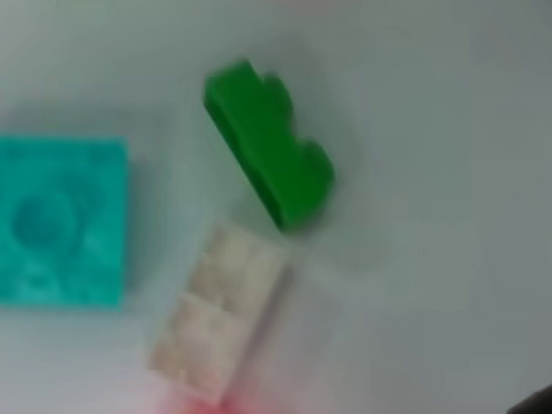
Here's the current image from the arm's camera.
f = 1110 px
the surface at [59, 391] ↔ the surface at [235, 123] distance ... 61 millimetres
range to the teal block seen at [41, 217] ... 210 millimetres
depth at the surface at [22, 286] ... 207 millimetres
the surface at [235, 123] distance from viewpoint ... 213 millimetres
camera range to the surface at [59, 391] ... 214 millimetres
